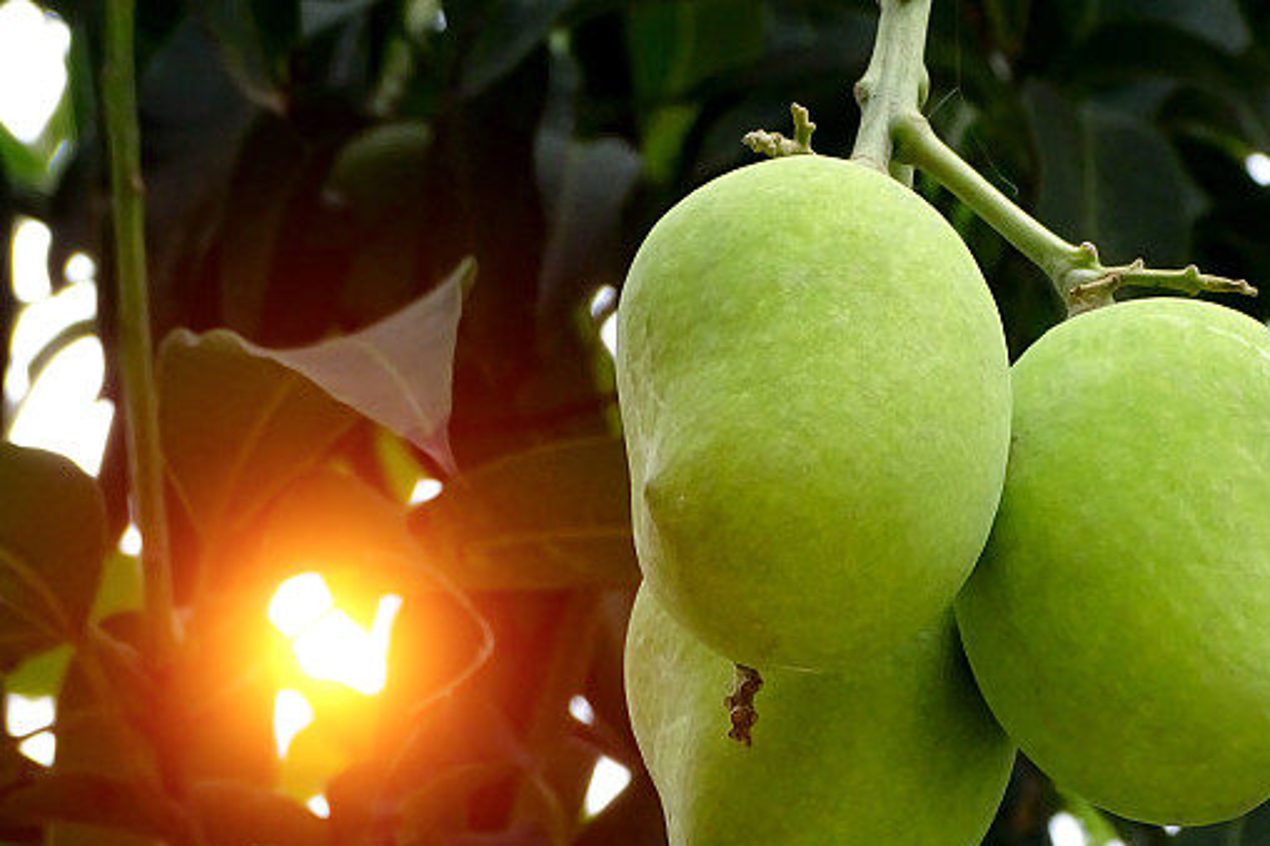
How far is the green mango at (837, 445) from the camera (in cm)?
168.9
